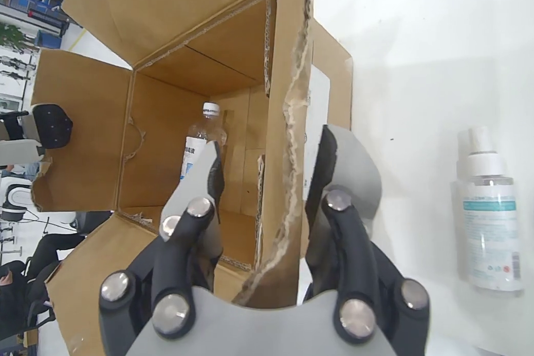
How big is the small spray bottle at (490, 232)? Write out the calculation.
Actual span ≈ 13.9 cm
Opposite edges: (482, 126), (496, 294)
Apparent span = √((496 - 482)² + (294 - 126)²) = 169 px
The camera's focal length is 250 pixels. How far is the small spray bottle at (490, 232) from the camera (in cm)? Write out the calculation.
Distance = focal length · actual span / apparent span = 250 · 13.9 / 169 = 20.6 cm
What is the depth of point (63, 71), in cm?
33.3
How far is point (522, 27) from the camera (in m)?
0.209
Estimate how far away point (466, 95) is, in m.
0.237
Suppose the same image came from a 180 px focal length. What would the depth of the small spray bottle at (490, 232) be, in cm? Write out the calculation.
Distance = focal length · actual span / apparent span = 180 · 13.9 / 169 = 14.8 cm
